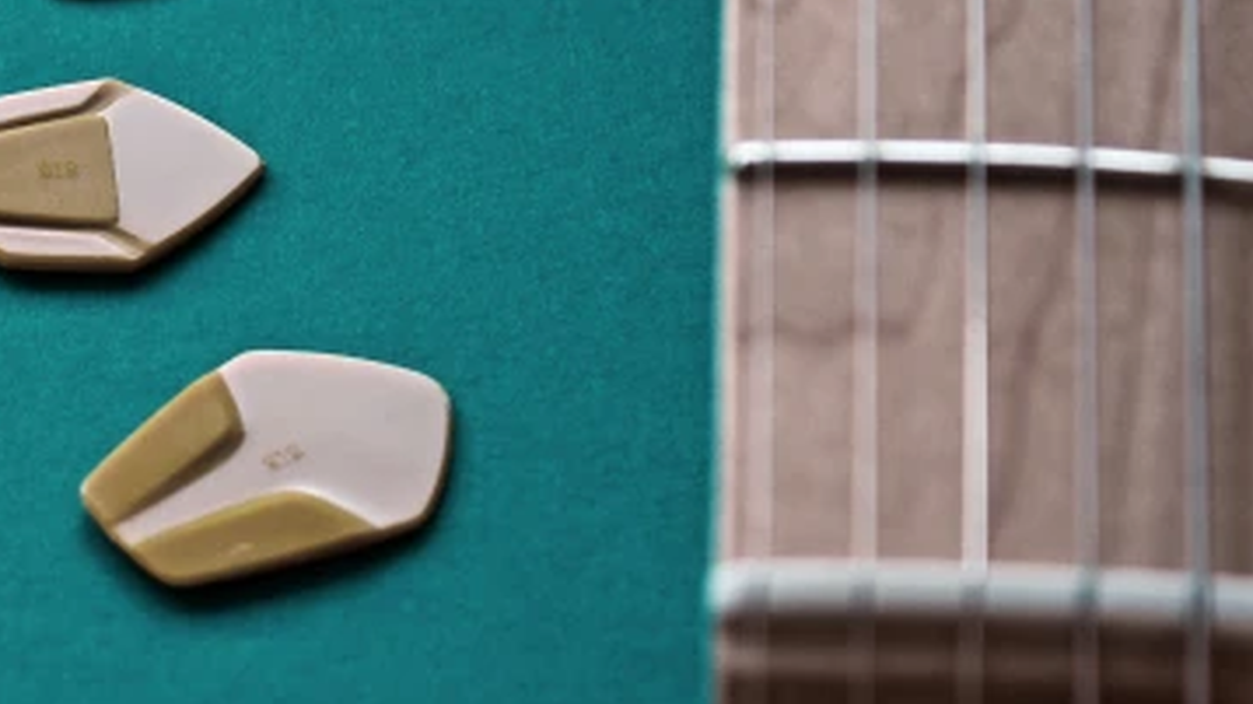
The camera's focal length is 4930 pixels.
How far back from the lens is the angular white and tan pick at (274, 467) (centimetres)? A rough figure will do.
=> It's about 37 cm away.
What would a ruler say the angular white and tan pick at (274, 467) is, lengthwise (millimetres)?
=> I'd guess 28 mm.
